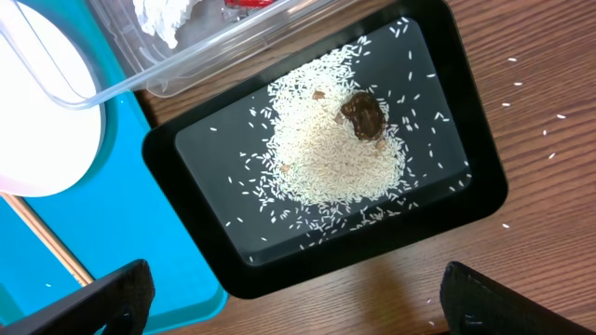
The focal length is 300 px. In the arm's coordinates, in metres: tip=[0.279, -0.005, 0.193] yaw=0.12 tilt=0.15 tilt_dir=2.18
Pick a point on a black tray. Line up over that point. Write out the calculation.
Black tray: pixel (191, 156)
Going straight down, the gripper lands at: (311, 141)
Gap right in the picture ≈ -0.119 m
Gap up in the picture ≈ -0.018 m
Picture right, in the arm's axes = (cos(yaw), sin(yaw)) = (cos(0.12), sin(0.12)) = (0.993, 0.120)
Picture up, in the arm's axes = (-sin(yaw), cos(yaw)) = (-0.120, 0.993)
Move = gap right * picture right + gap up * picture up = -0.119 * (0.993, 0.120) + (-0.018) * (-0.120, 0.993) = (-0.116, -0.032) m
New position = tip + move = (0.279, -0.005) + (-0.116, -0.032) = (0.163, -0.037) m
Distance to move = sqrt((-0.116)^2 + (-0.032)^2) = 0.120 m
Already lined up (within 0.02 m)? 0.120 >= 0.02, so no
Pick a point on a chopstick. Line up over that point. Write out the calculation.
Chopstick: pixel (17, 204)
Going straight down, the gripper lands at: (311, 141)
Gap right in the picture ≈ -0.323 m
Gap up in the picture ≈ -0.076 m
Picture right, in the arm's axes = (cos(yaw), sin(yaw)) = (cos(0.12), sin(0.12)) = (0.993, 0.120)
Picture up, in the arm's axes = (-sin(yaw), cos(yaw)) = (-0.120, 0.993)
Move = gap right * picture right + gap up * picture up = -0.323 * (0.993, 0.120) + (-0.076) * (-0.120, 0.993) = (-0.312, -0.114) m
New position = tip + move = (0.279, -0.005) + (-0.312, -0.114) = (-0.033, -0.119) m
Distance to move = sqrt((-0.312)^2 + (-0.114)^2) = 0.332 m
Already lined up (within 0.02 m)? 0.332 >= 0.02, so no
